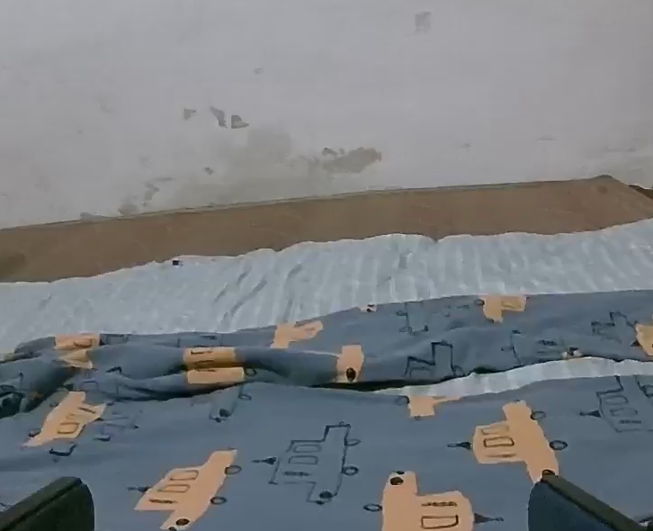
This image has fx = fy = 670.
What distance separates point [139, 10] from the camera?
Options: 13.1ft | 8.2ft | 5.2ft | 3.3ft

5.2ft

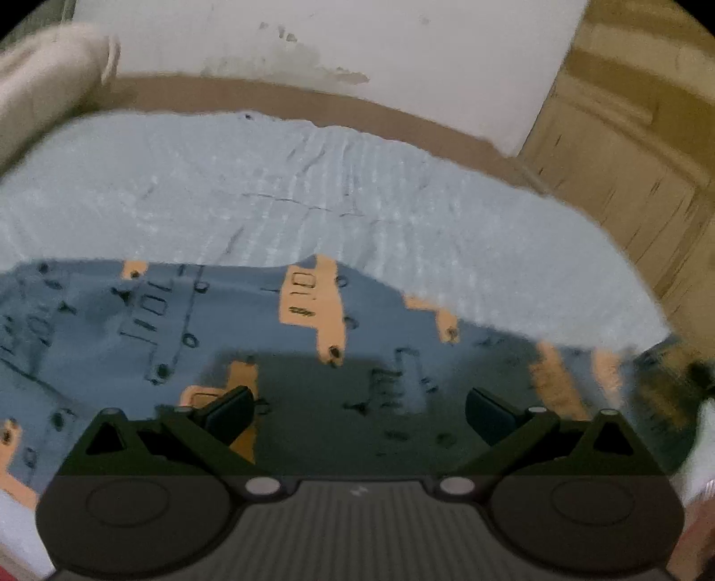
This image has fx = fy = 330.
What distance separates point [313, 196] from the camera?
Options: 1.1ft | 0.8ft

1.1ft

